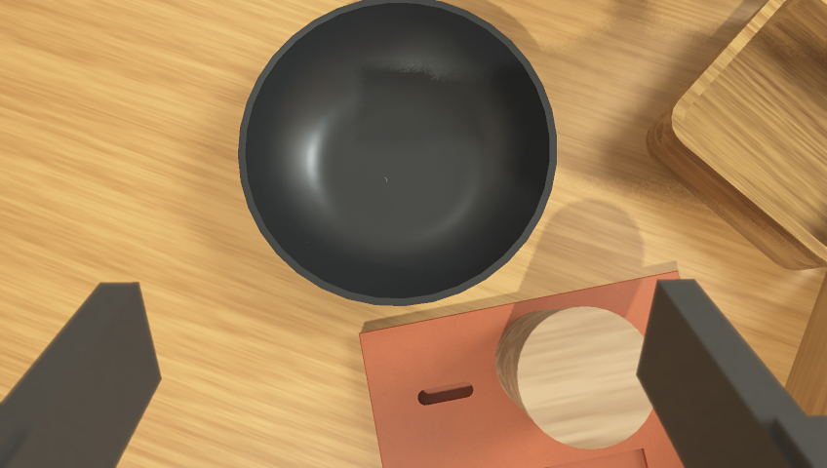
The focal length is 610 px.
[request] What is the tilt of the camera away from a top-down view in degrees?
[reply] 8
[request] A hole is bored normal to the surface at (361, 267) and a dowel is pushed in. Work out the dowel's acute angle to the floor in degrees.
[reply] 43
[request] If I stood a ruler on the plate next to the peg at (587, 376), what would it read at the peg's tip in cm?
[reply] 7
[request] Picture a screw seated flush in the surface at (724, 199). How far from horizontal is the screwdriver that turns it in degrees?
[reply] 0
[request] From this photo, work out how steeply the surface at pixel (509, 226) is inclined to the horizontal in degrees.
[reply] 58
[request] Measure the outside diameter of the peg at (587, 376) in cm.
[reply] 4
